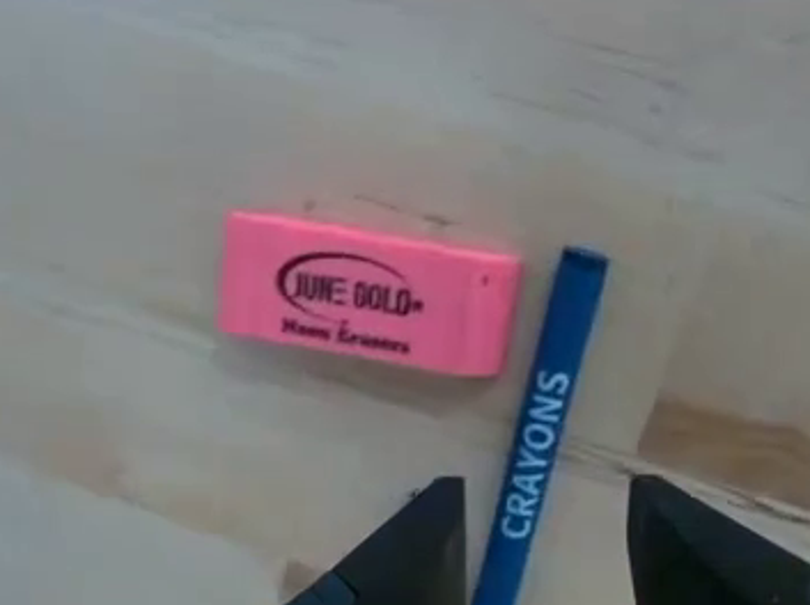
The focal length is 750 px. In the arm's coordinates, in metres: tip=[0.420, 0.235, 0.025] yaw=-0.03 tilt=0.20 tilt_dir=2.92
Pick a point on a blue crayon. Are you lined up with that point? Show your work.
Blue crayon: pixel (533, 434)
Spot straight below the gripper: (568, 450)
Error right in the picture ≈ -0.006 m
Error up in the picture ≈ 0.004 m
Picture right, in the arm's axes = (cos(yaw), sin(yaw)) = (cos(-0.03), sin(-0.03)) = (1.000, -0.030)
Picture up, in the arm's axes = (-sin(yaw), cos(yaw)) = (0.030, 1.000)
Move = error right · picture right + error up · picture up = -0.006 · (1.000, -0.030) + 0.004 · (0.030, 1.000) = (-0.006, 0.004) m
Target = tip + move = (0.420, 0.235) + (-0.006, 0.004) = (0.414, 0.239) m
Distance to move = √((-0.006)² + 0.004²) = 0.007 m
Lined up (within 0.02 m)? 0.007 < 0.02, so yes
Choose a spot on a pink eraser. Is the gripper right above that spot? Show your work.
Pink eraser: pixel (372, 292)
Spot straight below the gripper: (568, 450)
Error right in the picture ≈ -0.034 m
Error up in the picture ≈ 0.026 m
Picture right, in the arm's axes = (cos(yaw), sin(yaw)) = (cos(-0.03), sin(-0.03)) = (1.000, -0.030)
Picture up, in the arm's axes = (-sin(yaw), cos(yaw)) = (0.030, 1.000)
Move = error right · picture right + error up · picture up = -0.034 · (1.000, -0.030) + 0.026 · (0.030, 1.000) = (-0.033, 0.027) m
Target = tip + move = (0.420, 0.235) + (-0.033, 0.027) = (0.387, 0.262) m
Distance to move = √((-0.033)² + 0.027²) = 0.043 m
Lined up (within 0.02 m)? 0.043 ≥ 0.02, so no
